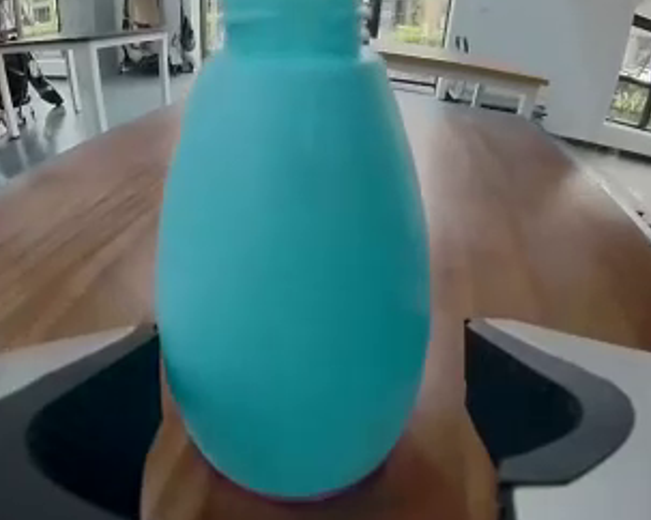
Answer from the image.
Could you estimate how far pixel (153, 228) is from the camera? Use a full sentence. Pixel (153, 228) sits 19.6 cm from the camera.
Could you estimate how far the bottle at (293, 239) is from the camera? Use a full sentence. The bottle at (293, 239) sits 7.0 cm from the camera.
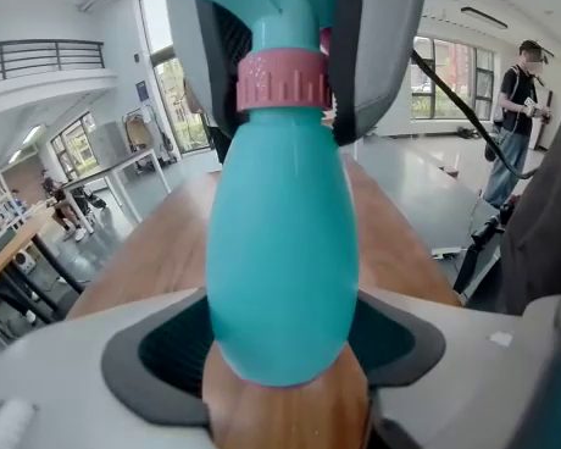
Could you estimate how far the teal bottle at (281, 247) is from the camera? Use a full sentence. The teal bottle at (281, 247) sits 7.2 cm from the camera.
Could you estimate how far pixel (233, 231) is from the camera? Use a full sentence. Pixel (233, 231) sits 7.7 cm from the camera.
